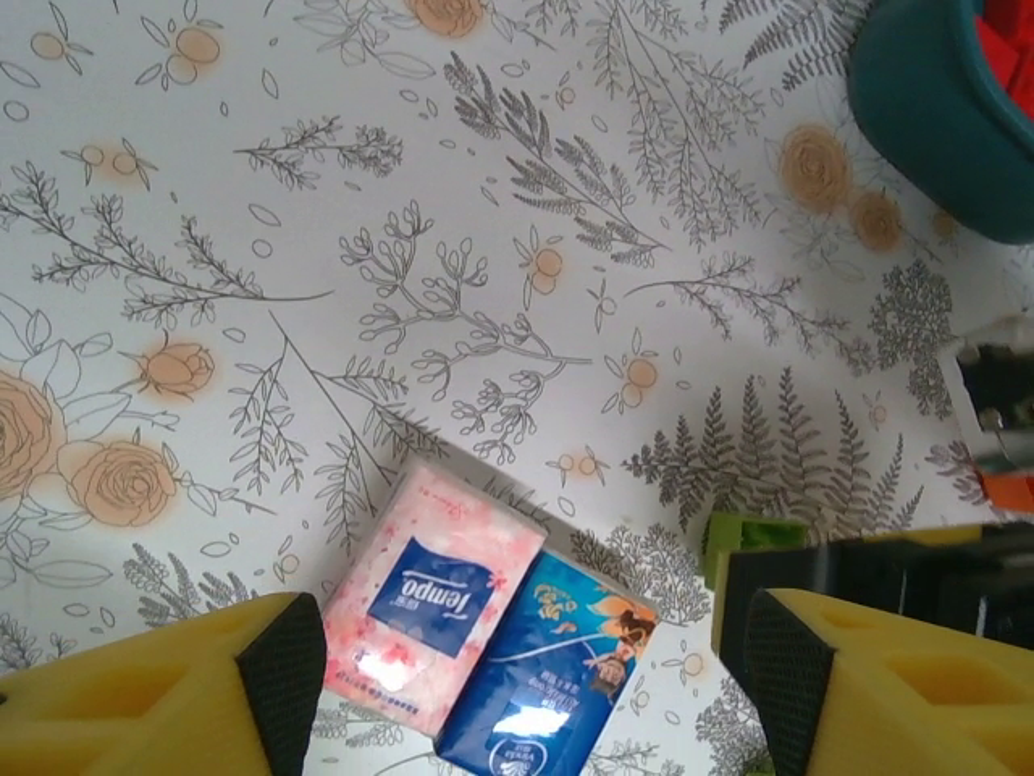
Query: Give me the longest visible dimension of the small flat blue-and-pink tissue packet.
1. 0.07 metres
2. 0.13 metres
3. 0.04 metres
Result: 1. 0.07 metres
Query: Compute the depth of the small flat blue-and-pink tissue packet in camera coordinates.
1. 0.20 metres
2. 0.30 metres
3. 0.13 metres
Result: 1. 0.20 metres
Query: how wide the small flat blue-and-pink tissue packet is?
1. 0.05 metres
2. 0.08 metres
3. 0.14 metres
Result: 1. 0.05 metres
